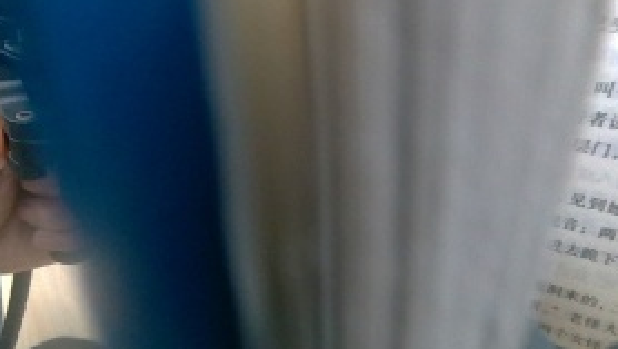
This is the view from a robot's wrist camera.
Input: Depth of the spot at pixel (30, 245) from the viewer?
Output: Around 9 inches.
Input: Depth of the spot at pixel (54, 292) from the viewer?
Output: Around 18 inches.
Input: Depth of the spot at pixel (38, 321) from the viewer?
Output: Around 17 inches.
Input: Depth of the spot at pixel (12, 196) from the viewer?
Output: Around 8 inches.
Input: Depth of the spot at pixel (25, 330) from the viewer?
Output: Around 16 inches.
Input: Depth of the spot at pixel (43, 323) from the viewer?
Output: Around 17 inches.
